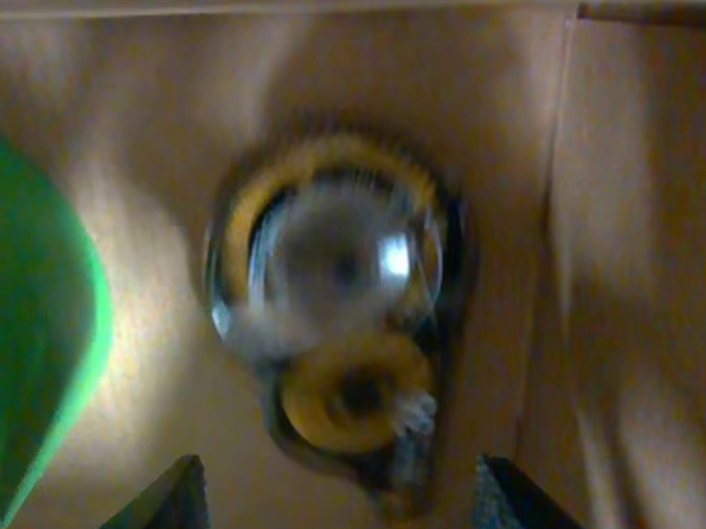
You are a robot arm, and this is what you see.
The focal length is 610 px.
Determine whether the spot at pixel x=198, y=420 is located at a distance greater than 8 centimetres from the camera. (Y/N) Y
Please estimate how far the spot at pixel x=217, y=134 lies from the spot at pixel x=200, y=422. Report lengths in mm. 68
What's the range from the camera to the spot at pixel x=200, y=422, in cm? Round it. 14
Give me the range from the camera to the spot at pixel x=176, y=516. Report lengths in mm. 77
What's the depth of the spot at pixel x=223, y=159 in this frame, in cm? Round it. 12
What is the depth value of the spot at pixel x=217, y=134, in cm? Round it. 12
